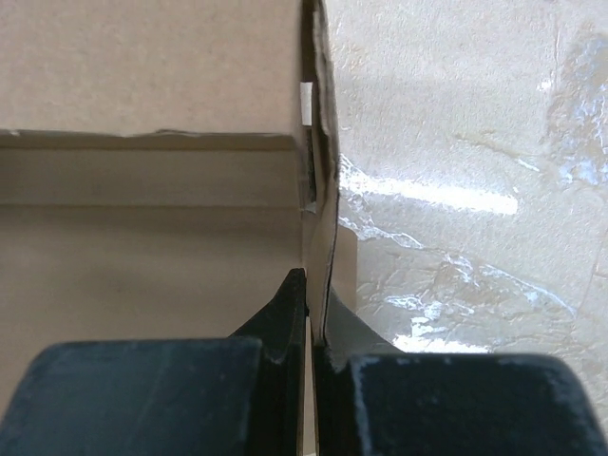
The distance from the camera to the box floor at 142,275 is 19.6cm.
Along the camera's viewing axis, the point at 68,294 is 19.9cm out.
The z-distance from the camera to the point at 401,279 is 18.9cm.
The distance of the box floor at 142,275 from the point at 28,115 is about 14.8cm.
As the crow flies, the point at 356,242 to the point at 87,123 is 14.5cm.
From the look of it, the point at 87,123 is 5.9cm from the camera.
